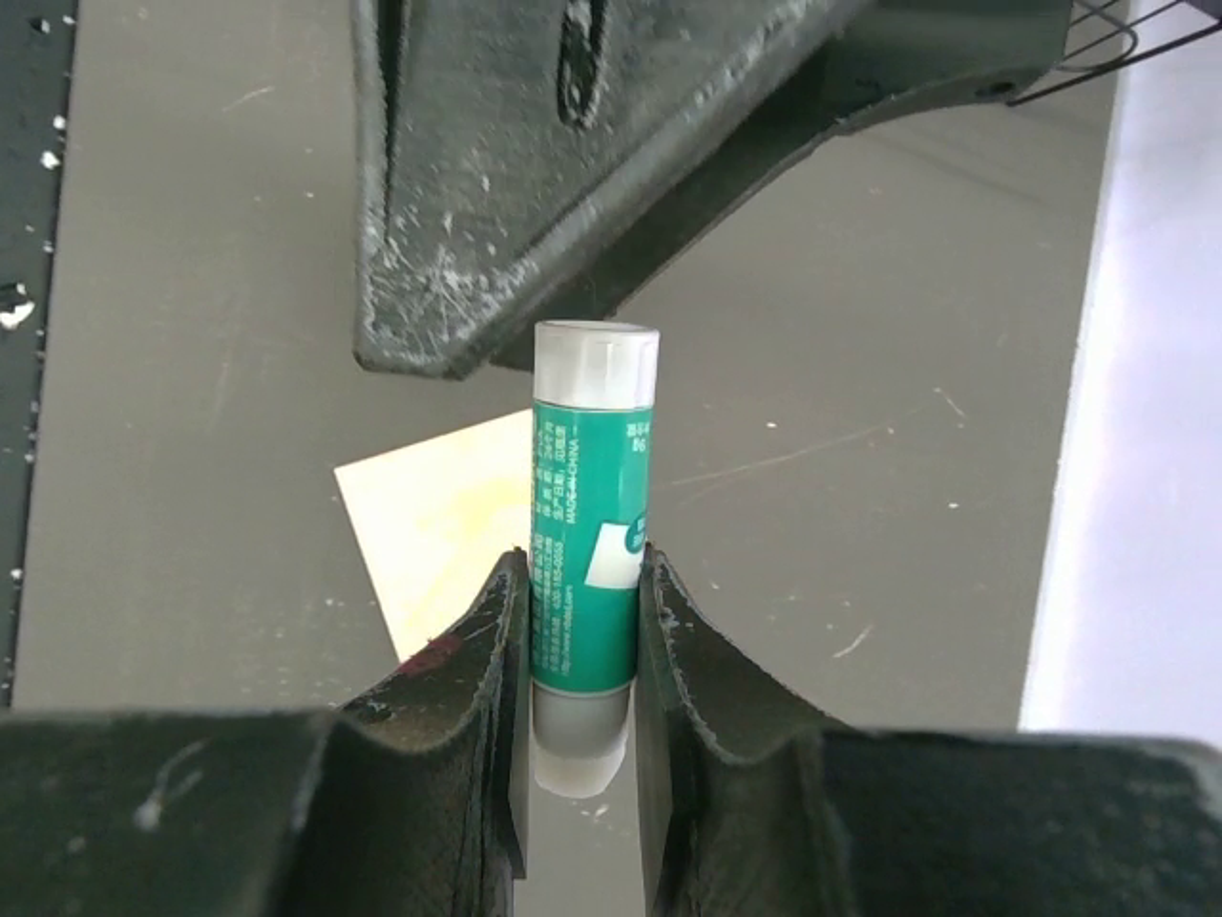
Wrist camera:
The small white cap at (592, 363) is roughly 1.3 cm across.
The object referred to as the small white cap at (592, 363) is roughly 1.8 cm long.
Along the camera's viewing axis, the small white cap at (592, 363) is 11.0 cm out.
